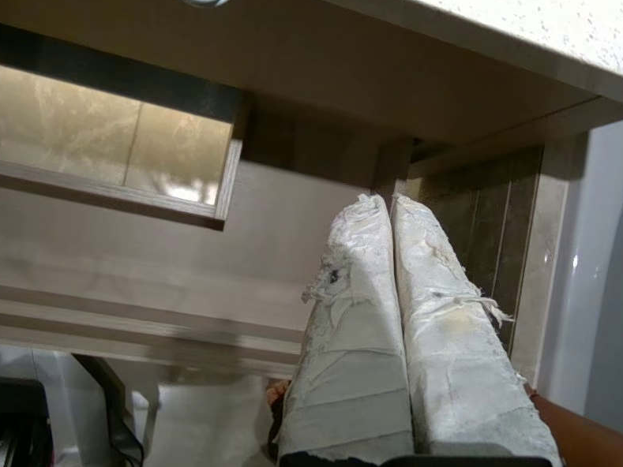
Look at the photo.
Say which is more distant from the camera: point (129, 153) or point (143, 399).
point (143, 399)
Not the pixel distance, the real one: how far is point (143, 399) from point (66, 162), in cm?
about 51.8 cm
Which one is closer to the lens, point (546, 4) or point (66, 162), in this image?
point (546, 4)
Please estimate how far point (546, 4) lies from point (621, 46). Answer in cm.
about 7.4 cm
Point (489, 5) or point (223, 424): which one is nearer the camera?
point (489, 5)
Would point (621, 46) be more than 20 cm from the camera in this shot?
yes
I need the actual distance from point (129, 153) to point (489, 5), not the on-screen one. Answer in cm.
about 62.1 cm
